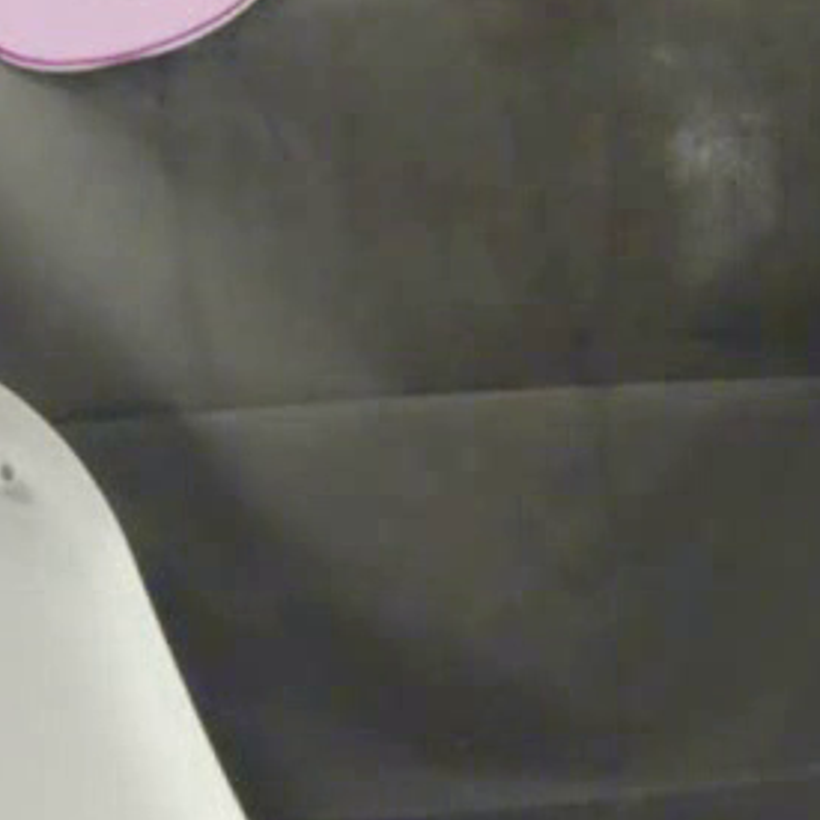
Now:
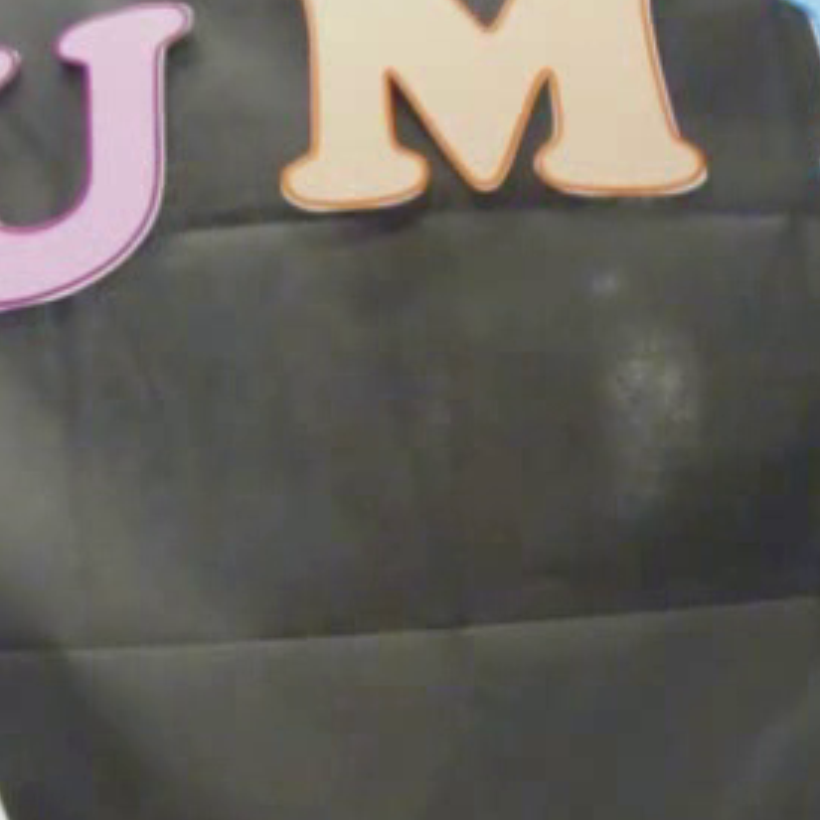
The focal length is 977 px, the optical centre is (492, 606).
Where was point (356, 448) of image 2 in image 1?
[507, 203]
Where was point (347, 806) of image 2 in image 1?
[489, 579]
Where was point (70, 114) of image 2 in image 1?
out of view
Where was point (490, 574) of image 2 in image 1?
[646, 337]
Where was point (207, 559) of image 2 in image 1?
[343, 318]
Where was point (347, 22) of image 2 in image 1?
out of view
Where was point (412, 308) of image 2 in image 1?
[567, 62]
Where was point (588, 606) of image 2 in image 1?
[745, 376]
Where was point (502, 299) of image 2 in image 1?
[661, 59]
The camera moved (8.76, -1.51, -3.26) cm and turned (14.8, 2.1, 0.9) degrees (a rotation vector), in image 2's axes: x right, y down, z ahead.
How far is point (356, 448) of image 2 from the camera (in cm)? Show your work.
In image 1: (507, 203)
Lens distortion: too large to triangulate
Depth by eye ≈ 74.7 cm
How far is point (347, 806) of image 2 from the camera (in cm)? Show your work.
In image 1: (489, 579)
Lens distortion: too large to triangulate
Depth by eye ≈ 75.9 cm
